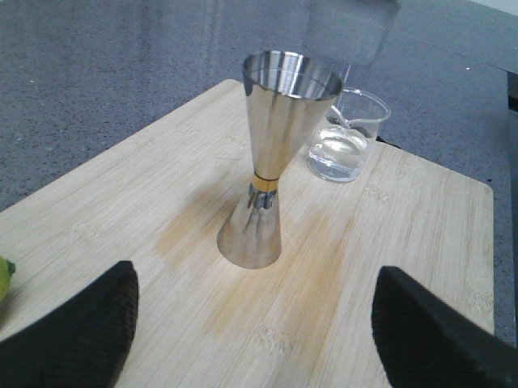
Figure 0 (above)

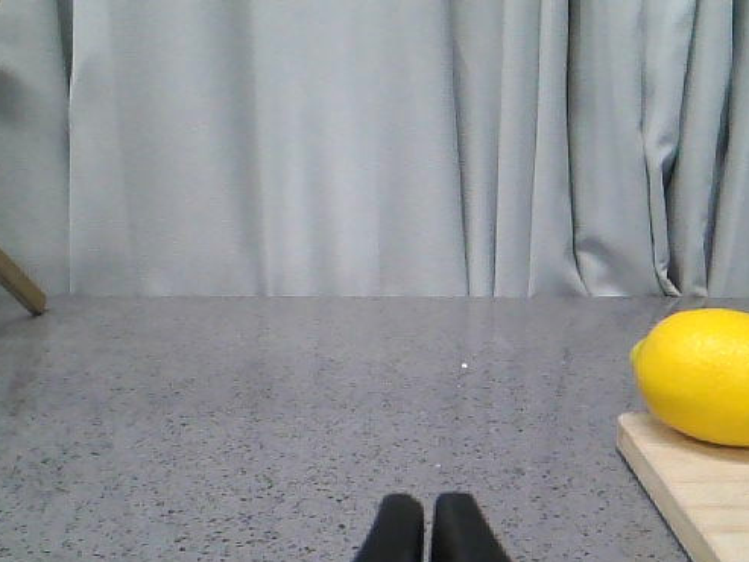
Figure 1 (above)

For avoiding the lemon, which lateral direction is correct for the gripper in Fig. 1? left
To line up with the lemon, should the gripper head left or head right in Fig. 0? left
